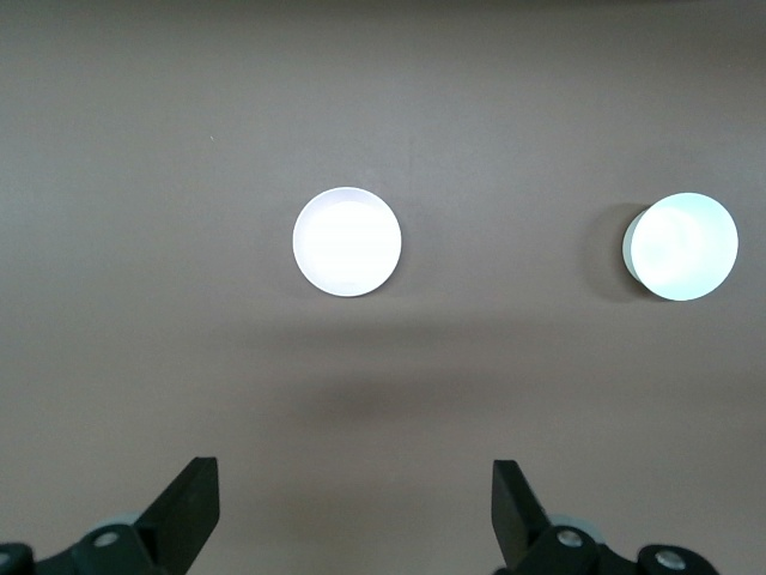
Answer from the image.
tcp to the pink bowl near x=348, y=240 along the approach axis, how far
[A] 40 centimeters
[B] 19 centimeters
[C] 9 centimeters
A
What's the lateral misalignment of the pink bowl relative to the jaws?
[A] right by 4 centimeters
[B] left by 4 centimeters
B
End effector frame, image vertical: up or down toward the pink bowl?
[A] up
[B] down
A
